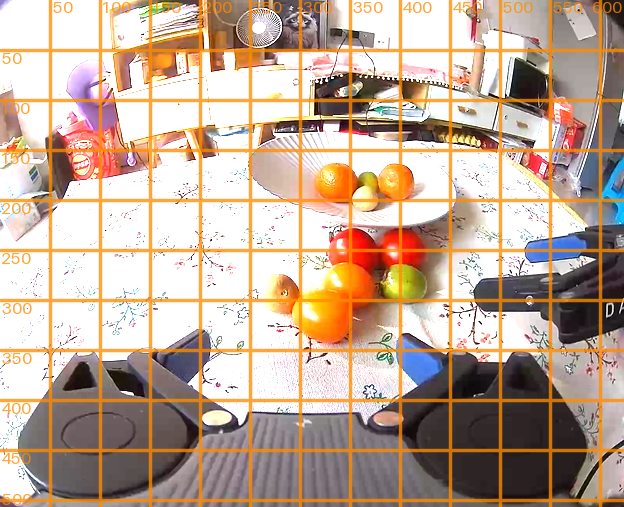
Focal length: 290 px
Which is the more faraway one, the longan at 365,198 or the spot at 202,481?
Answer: The longan at 365,198
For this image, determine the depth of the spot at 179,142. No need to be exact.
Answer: 1023 mm
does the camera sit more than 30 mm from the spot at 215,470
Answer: Yep
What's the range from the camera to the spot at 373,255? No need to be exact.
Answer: 203 mm
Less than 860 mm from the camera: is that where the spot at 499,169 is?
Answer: Yep
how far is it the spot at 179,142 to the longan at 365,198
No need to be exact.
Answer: 1045 mm
